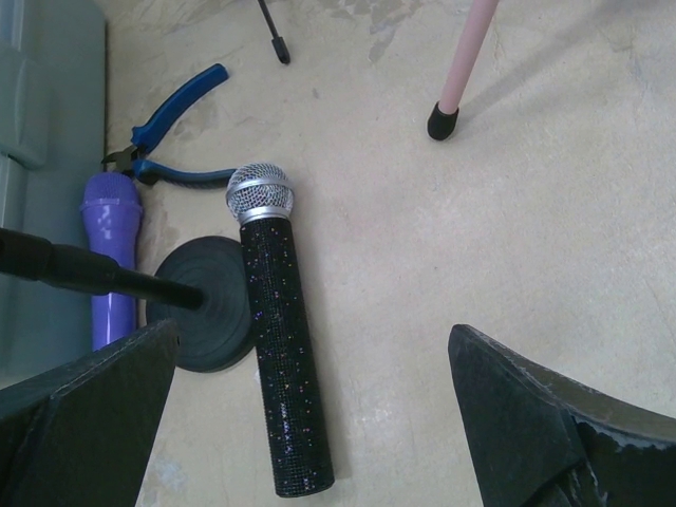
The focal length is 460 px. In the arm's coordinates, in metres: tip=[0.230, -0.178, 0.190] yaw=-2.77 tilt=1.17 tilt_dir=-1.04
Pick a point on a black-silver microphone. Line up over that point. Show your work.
Black-silver microphone: at (259, 190)
Going straight down, the gripper lands at: (415, 365)
Offset right in the picture ≈ -0.097 m
Offset up in the picture ≈ 0.120 m
Picture right, in the arm's axes = (cos(yaw), sin(yaw)) = (cos(-2.77), sin(-2.77)) = (-0.932, -0.363)
Picture up, in the arm's axes = (-sin(yaw), cos(yaw)) = (0.363, -0.932)
Move = offset right · picture right + offset up · picture up = -0.097 · (-0.932, -0.363) + 0.120 · (0.363, -0.932) = (0.134, -0.077) m
Target = tip + move = (0.230, -0.178) + (0.134, -0.077) = (0.364, -0.255) m
Distance to move = √(0.134² + (-0.077)²) = 0.155 m
Lined up before moving (within 0.02 m)? 0.155 ≥ 0.02, so no
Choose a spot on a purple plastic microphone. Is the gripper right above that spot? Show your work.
Purple plastic microphone: at (110, 208)
Going straight down, the gripper lands at: (415, 365)
Offset right in the picture ≈ -0.240 m
Offset up in the picture ≈ 0.128 m
Picture right, in the arm's axes = (cos(yaw), sin(yaw)) = (cos(-2.77), sin(-2.77)) = (-0.932, -0.363)
Picture up, in the arm's axes = (-sin(yaw), cos(yaw)) = (0.363, -0.932)
Move = offset right · picture right + offset up · picture up = -0.240 · (-0.932, -0.363) + 0.128 · (0.363, -0.932) = (0.270, -0.032) m
Target = tip + move = (0.230, -0.178) + (0.270, -0.032) = (0.500, -0.210) m
Distance to move = √(0.270² + (-0.032)²) = 0.272 m
Lined up (within 0.02 m)? 0.272 ≥ 0.02, so no
